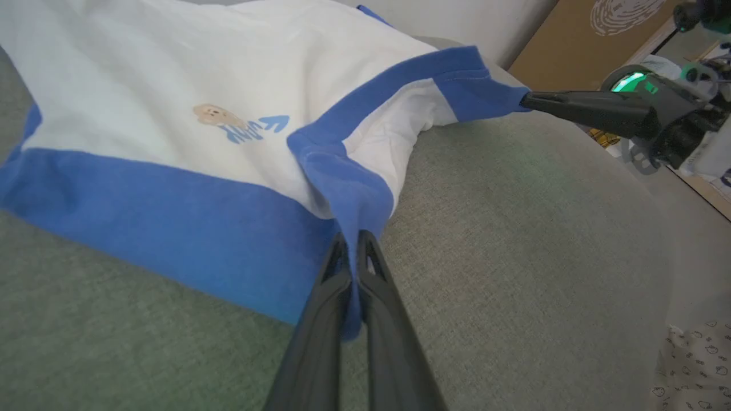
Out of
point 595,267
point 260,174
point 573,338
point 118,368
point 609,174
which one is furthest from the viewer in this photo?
point 609,174

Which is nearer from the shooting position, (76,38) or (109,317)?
(109,317)

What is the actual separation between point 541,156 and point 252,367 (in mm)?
323

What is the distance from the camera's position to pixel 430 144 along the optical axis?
24.5 cm

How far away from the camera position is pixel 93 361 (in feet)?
0.323

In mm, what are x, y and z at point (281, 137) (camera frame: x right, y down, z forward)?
(-52, -38, 178)

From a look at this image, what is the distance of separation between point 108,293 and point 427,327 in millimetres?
147

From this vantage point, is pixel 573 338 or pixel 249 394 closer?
pixel 249 394

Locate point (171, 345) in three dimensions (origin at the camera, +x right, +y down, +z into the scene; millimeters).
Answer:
(-76, 59, 109)

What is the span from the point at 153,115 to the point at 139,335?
4.21 inches

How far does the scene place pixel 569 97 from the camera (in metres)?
0.214

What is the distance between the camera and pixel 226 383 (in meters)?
0.107

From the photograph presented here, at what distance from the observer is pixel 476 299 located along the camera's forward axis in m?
0.169

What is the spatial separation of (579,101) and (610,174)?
0.672 feet

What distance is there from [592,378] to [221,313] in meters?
0.226

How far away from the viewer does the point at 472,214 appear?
20.9 cm

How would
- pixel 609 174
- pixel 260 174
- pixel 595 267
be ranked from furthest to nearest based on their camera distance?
pixel 609 174
pixel 595 267
pixel 260 174

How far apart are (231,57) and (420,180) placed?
0.167 meters

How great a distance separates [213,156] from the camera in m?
0.148

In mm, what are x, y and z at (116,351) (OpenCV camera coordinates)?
(-94, 59, 102)

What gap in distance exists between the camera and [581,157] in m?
0.338

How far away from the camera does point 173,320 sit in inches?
4.51

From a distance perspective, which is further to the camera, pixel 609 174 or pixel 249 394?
pixel 609 174
